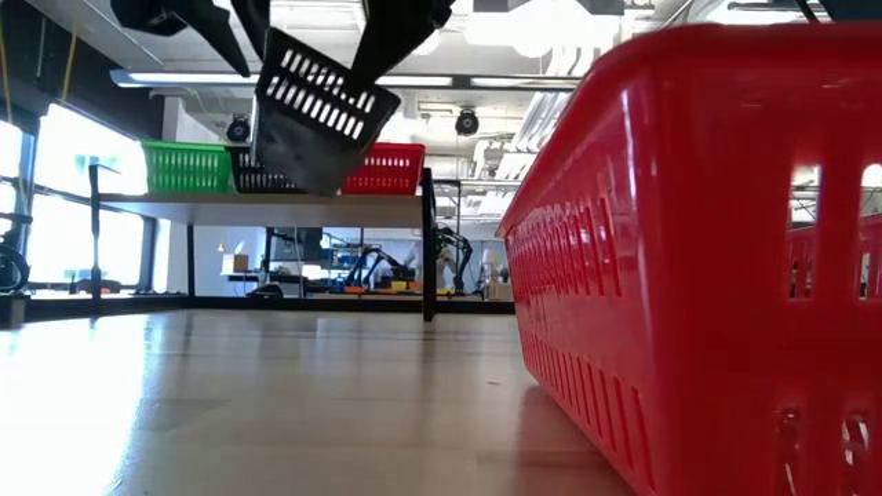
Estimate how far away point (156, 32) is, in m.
0.43
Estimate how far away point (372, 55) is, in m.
0.35
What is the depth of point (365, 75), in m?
0.35
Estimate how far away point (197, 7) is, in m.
0.39
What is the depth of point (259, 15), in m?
0.40
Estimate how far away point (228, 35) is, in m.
0.41
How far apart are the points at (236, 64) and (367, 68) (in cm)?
14.4
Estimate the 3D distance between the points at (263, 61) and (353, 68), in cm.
11.1
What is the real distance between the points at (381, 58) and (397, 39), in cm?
1.9
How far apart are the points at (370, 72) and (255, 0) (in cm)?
14.5
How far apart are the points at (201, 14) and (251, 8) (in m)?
0.04
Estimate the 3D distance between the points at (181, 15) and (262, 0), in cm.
6.9
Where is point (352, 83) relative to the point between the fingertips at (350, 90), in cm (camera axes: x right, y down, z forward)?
0.2, -0.3, -0.6
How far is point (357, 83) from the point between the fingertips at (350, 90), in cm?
0.9
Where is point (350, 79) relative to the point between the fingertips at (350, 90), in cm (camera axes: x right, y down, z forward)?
0.2, -0.6, -0.8
